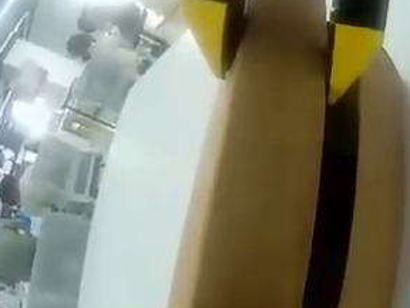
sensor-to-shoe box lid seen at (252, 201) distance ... 11 cm
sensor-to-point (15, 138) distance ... 317 cm
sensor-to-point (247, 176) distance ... 11 cm
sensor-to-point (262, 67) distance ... 13 cm
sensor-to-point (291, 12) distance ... 15 cm
